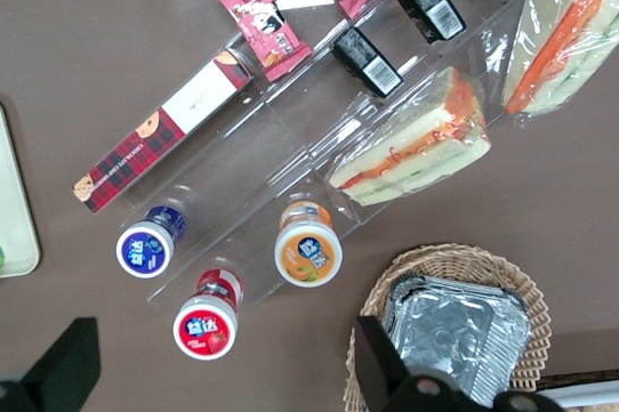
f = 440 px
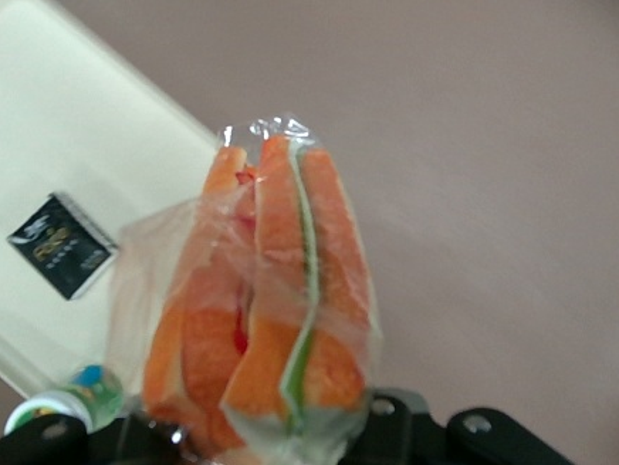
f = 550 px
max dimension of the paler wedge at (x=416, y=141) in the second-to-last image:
137 millimetres
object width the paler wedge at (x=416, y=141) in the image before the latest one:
67 millimetres
